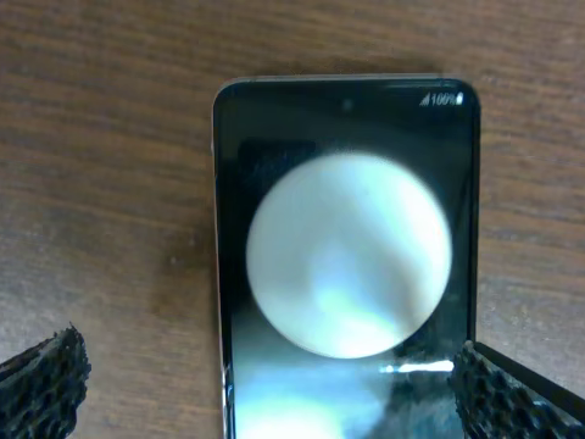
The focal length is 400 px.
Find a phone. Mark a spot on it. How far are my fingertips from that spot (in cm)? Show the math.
Where the fingertips would meet: pixel (273, 360), depth: about 9.5 cm
Phone: pixel (345, 150), depth: about 10.5 cm
Ahead = object depth - fingertip depth = 10.5 - 9.5 = 1.0 cm
Right of the fingertips: about 1.9 cm
Down from the fingertips: about -5.2 cm
Total distance = sqrt(ahead^2 + right^2 + down^2) = sqrt(1.0^2 + 1.9^2 + (-5.2)^2) = 5.6 cm
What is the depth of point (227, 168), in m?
0.106
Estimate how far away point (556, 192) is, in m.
0.117
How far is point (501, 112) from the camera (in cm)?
11.5
